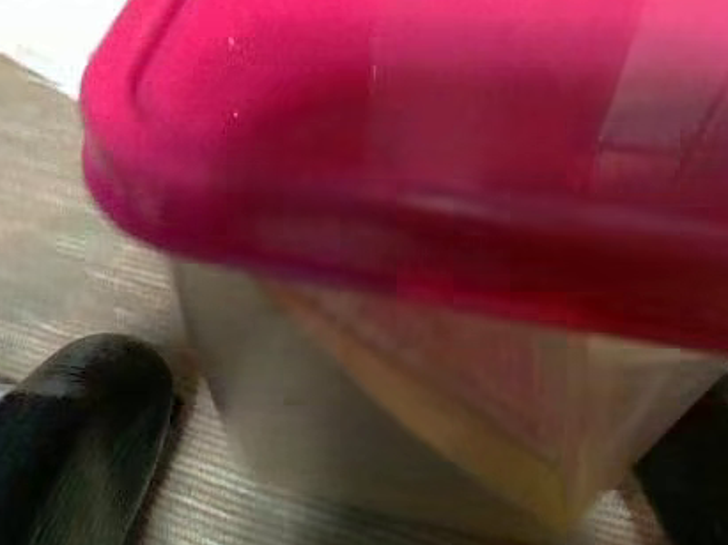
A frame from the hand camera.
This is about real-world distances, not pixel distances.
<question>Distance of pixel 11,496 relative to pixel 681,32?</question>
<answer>roughly 7.6 cm</answer>
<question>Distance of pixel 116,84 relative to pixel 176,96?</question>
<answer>roughly 0.5 cm</answer>
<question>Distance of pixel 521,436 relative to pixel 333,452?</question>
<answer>roughly 2.4 cm</answer>
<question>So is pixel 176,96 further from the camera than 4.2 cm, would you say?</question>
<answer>yes</answer>
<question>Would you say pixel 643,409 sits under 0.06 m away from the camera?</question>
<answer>no</answer>
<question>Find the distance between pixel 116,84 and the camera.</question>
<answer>roughly 6.2 cm</answer>
